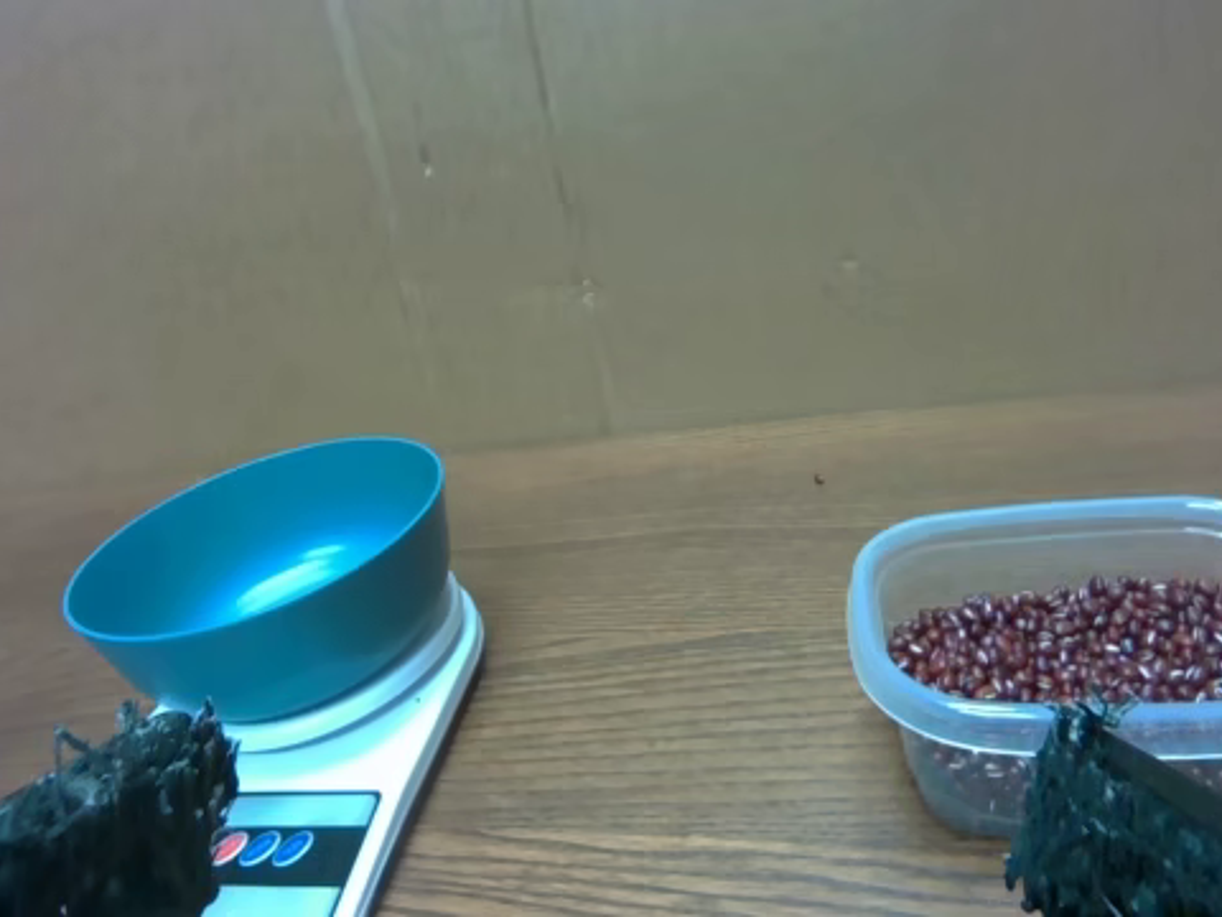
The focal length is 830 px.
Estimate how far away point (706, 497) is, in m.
0.535
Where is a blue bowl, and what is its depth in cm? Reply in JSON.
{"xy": [245, 564], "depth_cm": 43.9}
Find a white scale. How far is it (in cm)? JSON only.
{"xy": [334, 762], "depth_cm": 34.1}
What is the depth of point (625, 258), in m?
0.592
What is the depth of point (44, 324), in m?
0.702
